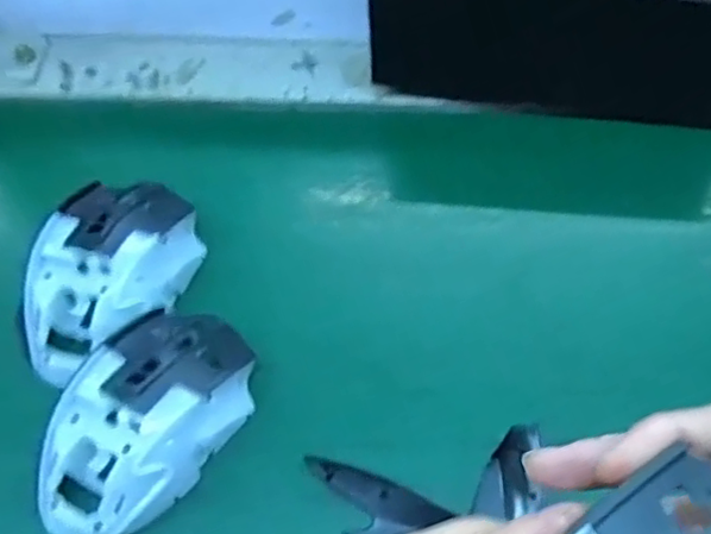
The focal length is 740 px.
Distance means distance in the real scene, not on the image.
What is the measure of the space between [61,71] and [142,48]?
0.05 metres

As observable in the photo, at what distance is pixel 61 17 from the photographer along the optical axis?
1.749ft

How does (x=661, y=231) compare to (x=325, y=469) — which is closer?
(x=325, y=469)

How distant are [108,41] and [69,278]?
0.20 metres

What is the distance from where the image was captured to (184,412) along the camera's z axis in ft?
1.12

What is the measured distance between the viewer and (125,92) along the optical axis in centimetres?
49.5

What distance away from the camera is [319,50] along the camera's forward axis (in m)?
0.51

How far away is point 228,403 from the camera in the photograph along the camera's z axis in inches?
14.21

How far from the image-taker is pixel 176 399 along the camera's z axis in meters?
0.34

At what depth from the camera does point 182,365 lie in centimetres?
35.7

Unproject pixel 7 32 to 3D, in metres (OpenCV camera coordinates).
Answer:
(-0.207, -0.139, 0.524)

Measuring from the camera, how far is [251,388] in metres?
0.38

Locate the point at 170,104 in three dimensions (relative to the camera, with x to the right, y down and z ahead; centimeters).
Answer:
(-10.6, -9.5, 49.0)

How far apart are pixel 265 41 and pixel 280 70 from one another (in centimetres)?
3.1

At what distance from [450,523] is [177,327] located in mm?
208

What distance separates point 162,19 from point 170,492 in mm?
321

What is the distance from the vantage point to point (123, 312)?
1.246 feet

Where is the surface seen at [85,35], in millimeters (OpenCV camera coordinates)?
(-162, -140, 522)
